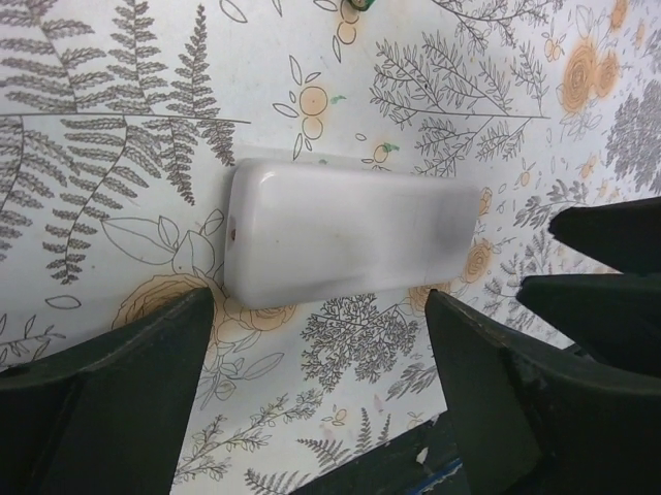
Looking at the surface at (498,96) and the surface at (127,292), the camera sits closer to the surface at (127,292).
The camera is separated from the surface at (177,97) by 0.13 metres.
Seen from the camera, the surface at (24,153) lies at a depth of 0.11 metres.
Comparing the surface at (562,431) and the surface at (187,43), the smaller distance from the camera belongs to the surface at (562,431).
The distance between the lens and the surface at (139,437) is 0.09 metres.
